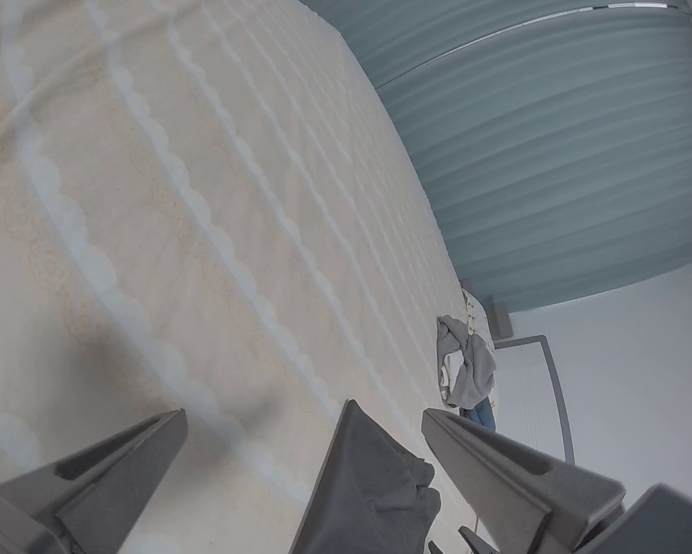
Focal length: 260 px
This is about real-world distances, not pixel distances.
- point-to-point distance point (361, 347)–point (100, 106): 12.3 inches
- point (472, 176) distance from point (142, 291): 64.3 inches
- range to point (142, 291): 4.1 inches
